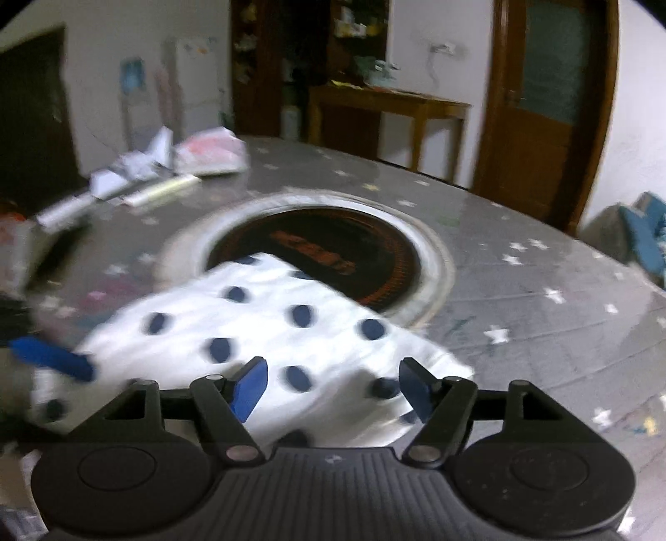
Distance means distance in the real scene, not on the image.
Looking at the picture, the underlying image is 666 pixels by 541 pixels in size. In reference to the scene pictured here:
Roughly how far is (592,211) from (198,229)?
2.191 meters

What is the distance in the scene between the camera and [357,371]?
17.7 centimetres

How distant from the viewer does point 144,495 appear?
36 millimetres

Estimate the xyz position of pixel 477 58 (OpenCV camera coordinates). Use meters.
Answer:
(0.963, -1.542, 1.467)

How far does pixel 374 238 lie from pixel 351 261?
0.190ft

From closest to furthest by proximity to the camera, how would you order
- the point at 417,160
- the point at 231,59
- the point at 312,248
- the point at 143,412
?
the point at 143,412, the point at 312,248, the point at 417,160, the point at 231,59

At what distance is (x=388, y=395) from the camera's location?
155mm

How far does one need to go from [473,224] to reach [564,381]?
26.2 centimetres

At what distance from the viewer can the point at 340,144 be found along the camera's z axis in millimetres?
2625

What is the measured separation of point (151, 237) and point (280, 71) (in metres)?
3.581

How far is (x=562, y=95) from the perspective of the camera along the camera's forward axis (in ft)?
4.435

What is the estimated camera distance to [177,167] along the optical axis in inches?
18.81

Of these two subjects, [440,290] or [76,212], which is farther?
[76,212]

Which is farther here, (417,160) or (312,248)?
(417,160)

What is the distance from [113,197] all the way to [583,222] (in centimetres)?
234.1

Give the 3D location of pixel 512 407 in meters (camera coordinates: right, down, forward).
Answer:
(0.048, 0.032, 0.068)

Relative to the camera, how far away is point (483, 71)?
4.918 feet

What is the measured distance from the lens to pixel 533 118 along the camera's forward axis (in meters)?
1.597

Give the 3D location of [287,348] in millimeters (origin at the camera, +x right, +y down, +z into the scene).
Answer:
(-29, 38, 190)

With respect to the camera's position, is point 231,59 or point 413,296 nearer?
point 413,296

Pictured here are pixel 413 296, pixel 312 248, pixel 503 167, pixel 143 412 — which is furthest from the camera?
pixel 503 167

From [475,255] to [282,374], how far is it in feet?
0.890

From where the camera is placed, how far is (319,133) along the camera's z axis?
177.9 centimetres
